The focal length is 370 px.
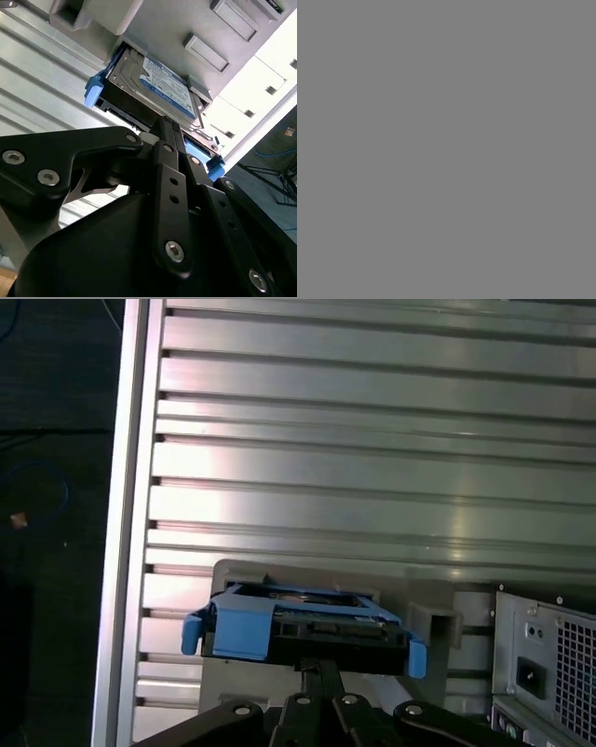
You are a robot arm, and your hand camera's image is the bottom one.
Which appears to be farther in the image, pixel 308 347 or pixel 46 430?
pixel 46 430

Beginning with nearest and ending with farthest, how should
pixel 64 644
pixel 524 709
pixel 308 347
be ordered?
pixel 524 709 → pixel 308 347 → pixel 64 644

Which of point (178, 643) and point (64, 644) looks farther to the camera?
point (64, 644)

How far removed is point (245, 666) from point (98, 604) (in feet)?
3.247

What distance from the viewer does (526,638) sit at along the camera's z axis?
305 mm

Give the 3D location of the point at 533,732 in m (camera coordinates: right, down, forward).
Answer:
(0.173, 0.151, 0.269)

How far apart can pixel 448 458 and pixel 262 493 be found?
0.574 ft

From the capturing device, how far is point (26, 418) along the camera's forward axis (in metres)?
1.152

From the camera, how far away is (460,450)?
34.2 centimetres

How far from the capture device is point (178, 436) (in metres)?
0.338

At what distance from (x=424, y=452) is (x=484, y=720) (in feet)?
0.826

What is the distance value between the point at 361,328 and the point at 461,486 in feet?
0.574

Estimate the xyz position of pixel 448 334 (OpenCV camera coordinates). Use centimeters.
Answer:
(14.2, -18.2, 34.5)

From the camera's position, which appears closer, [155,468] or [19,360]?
[155,468]

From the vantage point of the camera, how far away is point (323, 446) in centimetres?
33.9

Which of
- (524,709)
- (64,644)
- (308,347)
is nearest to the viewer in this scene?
(524,709)

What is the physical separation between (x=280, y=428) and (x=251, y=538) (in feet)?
0.342

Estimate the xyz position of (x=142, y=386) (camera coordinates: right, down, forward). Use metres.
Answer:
(-0.146, -0.132, 0.341)

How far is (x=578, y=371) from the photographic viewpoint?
346 mm

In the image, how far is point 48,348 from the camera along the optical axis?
1165 mm

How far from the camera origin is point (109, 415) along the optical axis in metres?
1.155

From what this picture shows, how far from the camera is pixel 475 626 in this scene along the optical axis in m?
0.338

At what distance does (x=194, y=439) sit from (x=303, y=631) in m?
0.228
